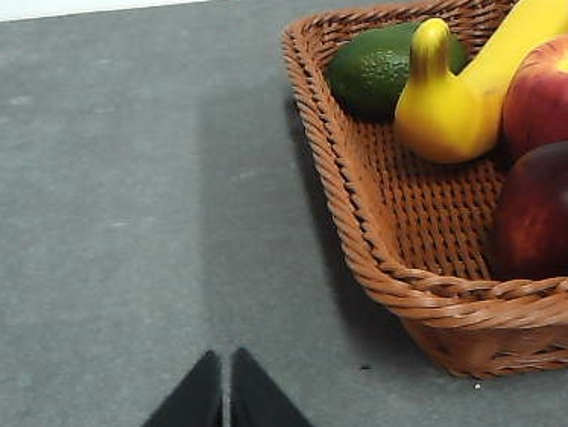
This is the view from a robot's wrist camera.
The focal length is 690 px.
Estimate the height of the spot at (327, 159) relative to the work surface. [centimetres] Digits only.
6.1
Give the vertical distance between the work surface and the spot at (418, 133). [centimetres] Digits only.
4.8
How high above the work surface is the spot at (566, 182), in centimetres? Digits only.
6.7
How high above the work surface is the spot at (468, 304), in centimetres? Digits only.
6.1
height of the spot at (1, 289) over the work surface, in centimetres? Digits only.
0.0
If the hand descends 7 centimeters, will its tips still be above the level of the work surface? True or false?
True
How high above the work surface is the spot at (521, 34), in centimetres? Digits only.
6.5
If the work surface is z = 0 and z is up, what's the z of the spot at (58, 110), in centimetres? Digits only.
0.0
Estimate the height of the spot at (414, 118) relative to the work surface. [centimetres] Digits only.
5.7
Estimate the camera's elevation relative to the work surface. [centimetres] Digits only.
20.8
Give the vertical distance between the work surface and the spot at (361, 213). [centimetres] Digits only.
6.3
